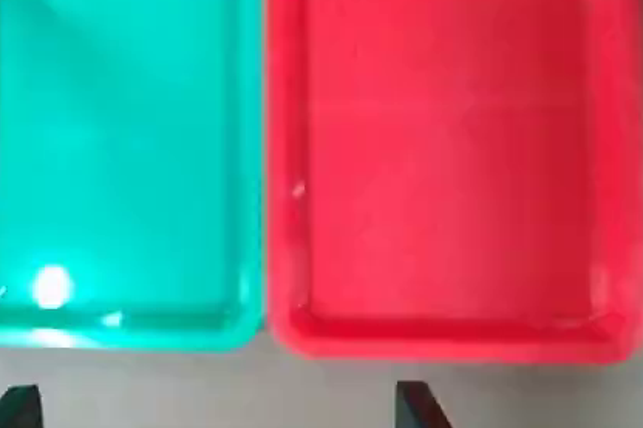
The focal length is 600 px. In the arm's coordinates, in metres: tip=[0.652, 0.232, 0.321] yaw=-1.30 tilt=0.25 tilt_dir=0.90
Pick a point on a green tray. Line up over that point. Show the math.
Green tray: pixel (102, 144)
Spot straight below the gripper: (309, 282)
Gap right in the image ≈ -0.168 m
Gap up in the image ≈ 0.112 m
Image right, in the arm's axes = (cos(yaw), sin(yaw)) = (cos(-1.30), sin(-1.30)) = (0.267, -0.964)
Image up, in the arm's axes = (-sin(yaw), cos(yaw)) = (0.964, 0.267)
Move = gap right · image right + gap up · image up = -0.168 · (0.267, -0.964) + 0.112 · (0.964, 0.267) = (0.063, 0.192) m
Target = tip + move = (0.652, 0.232) + (0.063, 0.192) = (0.715, 0.424) m
Distance to move = √(0.063² + 0.192²) = 0.202 m
Lined up already (within 0.02 m)? 0.202 ≥ 0.02, so no
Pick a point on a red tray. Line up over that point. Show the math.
Red tray: pixel (459, 147)
Spot straight below the gripper: (309, 282)
Gap right in the image ≈ 0.115 m
Gap up in the image ≈ 0.101 m
Image right, in the arm's axes = (cos(yaw), sin(yaw)) = (cos(-1.30), sin(-1.30)) = (0.267, -0.964)
Image up, in the arm's axes = (-sin(yaw), cos(yaw)) = (0.964, 0.267)
Move = gap right · image right + gap up · image up = 0.115 · (0.267, -0.964) + 0.101 · (0.964, 0.267) = (0.128, -0.084) m
Target = tip + move = (0.652, 0.232) + (0.128, -0.084) = (0.780, 0.148) m
Distance to move = √(0.128² + (-0.084)²) = 0.153 m
Lined up already (within 0.02 m)? 0.153 ≥ 0.02, so no
